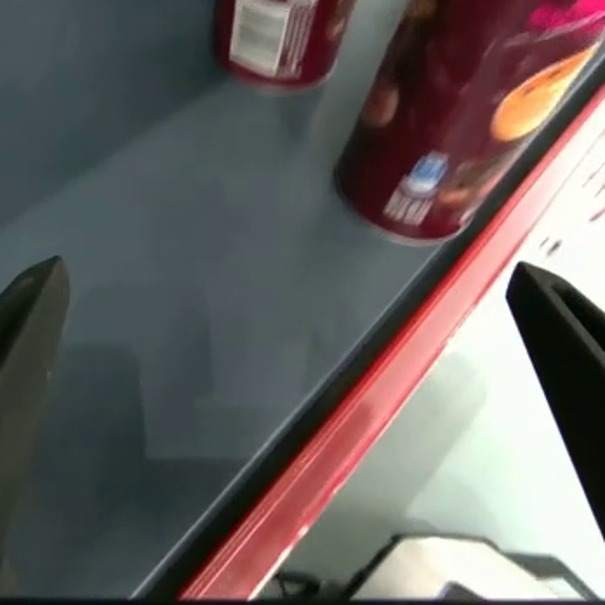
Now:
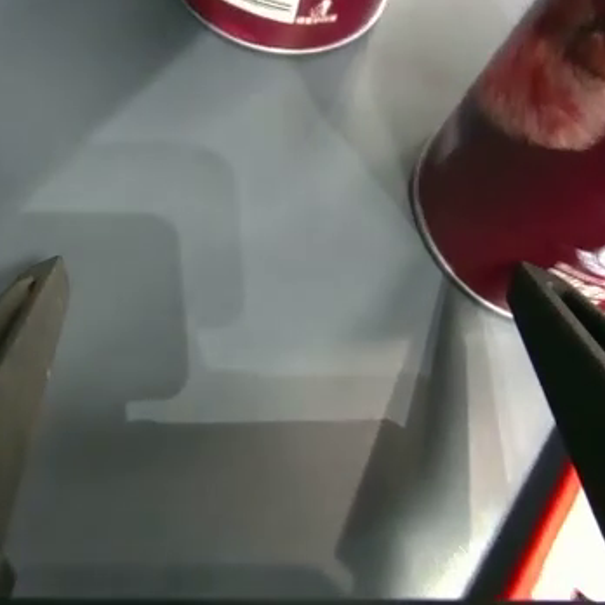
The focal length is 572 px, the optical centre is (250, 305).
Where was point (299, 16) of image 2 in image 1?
[278, 73]
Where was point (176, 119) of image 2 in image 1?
[205, 128]
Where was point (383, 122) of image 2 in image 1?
[323, 139]
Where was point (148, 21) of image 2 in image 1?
[194, 79]
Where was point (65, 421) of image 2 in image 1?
[132, 263]
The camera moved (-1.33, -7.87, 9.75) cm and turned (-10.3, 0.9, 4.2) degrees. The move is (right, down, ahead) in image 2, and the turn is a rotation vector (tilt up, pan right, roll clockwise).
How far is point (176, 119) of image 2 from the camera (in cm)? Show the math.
Match in image 1: (205, 128)
Lens distortion: small
Corrected for the turn = (205, 128) rotated by (10.3, -0.9, -4.2) degrees = (174, 12)
Shift in y = 12 - 119 = -107 px
Pixels from centre = 12 - 305 = -293 px
Depth = (focal length * move down - pixels from centre * move ahead) / shift = (572 * (-7.87) - (-293) * 9.75) / (-107) = (-4501.64 - (-2856.75)) / (-107) = -1644.89 / (-107) = 15.4 cm
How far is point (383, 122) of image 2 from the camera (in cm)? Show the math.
Match in image 1: (323, 139)
Lens distortion: small
Corrected for the turn = (323, 139) rotated by (10.3, -0.9, -4.2) degrees = (302, 15)
Shift in y = 15 - 122 = -107 px
Pixels from centre = 15 - 305 = -290 px
Depth = (focal length * move down - pixels from centre * move ahead) / shift = (572 * (-7.87) - (-290) * 9.75) / (-107) = (-4501.64 - (-2827.5)) / (-107) = -1674.14 / (-107) = 15.6 cm
